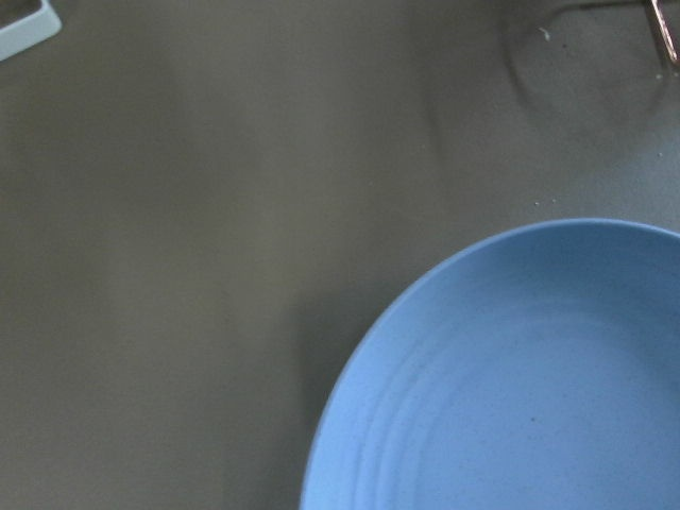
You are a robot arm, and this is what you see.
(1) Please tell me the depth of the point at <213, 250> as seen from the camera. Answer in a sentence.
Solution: Looking through the camera, the point at <213, 250> is about 20.8 cm away.
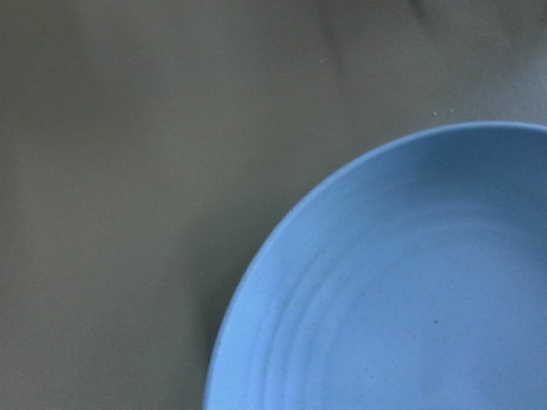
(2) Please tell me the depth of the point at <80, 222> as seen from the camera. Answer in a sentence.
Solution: Looking through the camera, the point at <80, 222> is about 16.7 cm away.
